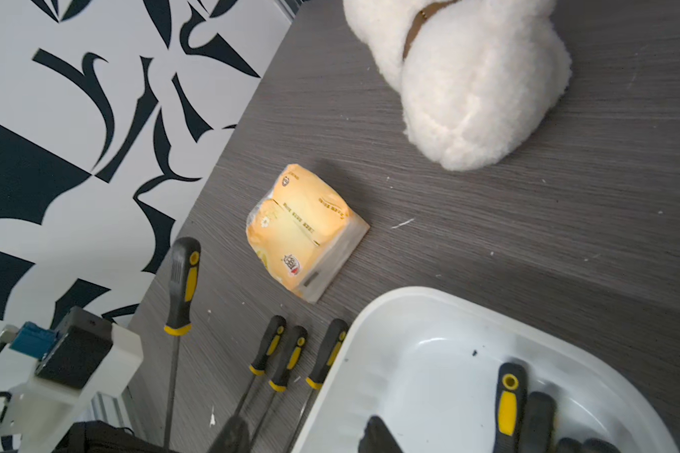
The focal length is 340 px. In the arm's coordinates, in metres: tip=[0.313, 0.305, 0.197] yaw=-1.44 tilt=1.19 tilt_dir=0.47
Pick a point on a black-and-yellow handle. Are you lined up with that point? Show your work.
Black-and-yellow handle: pixel (514, 381)
Going straight down, the gripper lands at: (311, 431)
Gap right in the picture ≈ 0.025 m
Gap up in the picture ≈ 0.038 m
Picture right, in the arm's axes = (cos(yaw), sin(yaw)) = (cos(-1.44), sin(-1.44)) = (0.130, -0.991)
Picture up, in the arm's axes = (-sin(yaw), cos(yaw)) = (0.991, 0.130)
Move = gap right · picture right + gap up · picture up = 0.025 · (0.130, -0.991) + 0.038 · (0.991, 0.130) = (0.041, -0.020) m
New position = tip + move = (0.313, 0.305) + (0.041, -0.020) = (0.354, 0.285) m
Distance to move = √(0.041² + (-0.020)²) = 0.046 m
Lined up (within 0.02 m)? 0.046 ≥ 0.02, so no
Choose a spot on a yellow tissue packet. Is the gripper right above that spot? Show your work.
Yellow tissue packet: pixel (306, 231)
Going straight down, the gripper lands at: (311, 431)
Gap right in the picture ≈ -0.113 m
Gap up in the picture ≈ 0.184 m
Picture right, in the arm's axes = (cos(yaw), sin(yaw)) = (cos(-1.44), sin(-1.44)) = (0.130, -0.991)
Picture up, in the arm's axes = (-sin(yaw), cos(yaw)) = (0.991, 0.130)
Move = gap right · picture right + gap up · picture up = -0.113 · (0.130, -0.991) + 0.184 · (0.991, 0.130) = (0.168, 0.136) m
New position = tip + move = (0.313, 0.305) + (0.168, 0.136) = (0.481, 0.441) m
Distance to move = √(0.168² + 0.136²) = 0.216 m
Lined up (within 0.02 m)? 0.216 ≥ 0.02, so no
